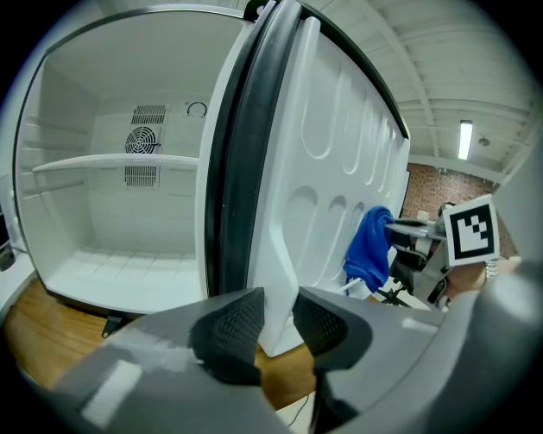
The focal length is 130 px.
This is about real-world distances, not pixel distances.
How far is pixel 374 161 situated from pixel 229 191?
22.2 cm

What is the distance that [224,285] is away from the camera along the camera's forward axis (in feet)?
0.347

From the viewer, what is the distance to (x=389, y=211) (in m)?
0.173

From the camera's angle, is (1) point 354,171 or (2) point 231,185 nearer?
(2) point 231,185

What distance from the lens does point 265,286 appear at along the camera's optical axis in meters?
0.112

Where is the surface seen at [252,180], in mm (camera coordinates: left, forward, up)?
(13, 88, 25)

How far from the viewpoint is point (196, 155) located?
268 millimetres

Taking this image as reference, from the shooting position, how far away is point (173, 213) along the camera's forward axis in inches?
11.24

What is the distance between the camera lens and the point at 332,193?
14.3 cm

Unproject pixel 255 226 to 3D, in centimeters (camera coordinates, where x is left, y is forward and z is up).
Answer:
(1.3, 10.4, -0.8)

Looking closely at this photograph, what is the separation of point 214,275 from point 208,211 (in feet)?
0.189

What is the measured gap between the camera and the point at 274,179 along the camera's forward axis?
9.0 cm

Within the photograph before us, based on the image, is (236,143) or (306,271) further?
(306,271)

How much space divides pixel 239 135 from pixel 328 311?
12.2 cm

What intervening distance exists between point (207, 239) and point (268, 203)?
54mm

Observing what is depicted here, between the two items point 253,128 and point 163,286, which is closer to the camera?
point 253,128

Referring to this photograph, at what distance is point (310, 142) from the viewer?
110mm

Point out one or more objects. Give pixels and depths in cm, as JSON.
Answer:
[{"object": "cloth", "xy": [369, 247], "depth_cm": 16.9}]
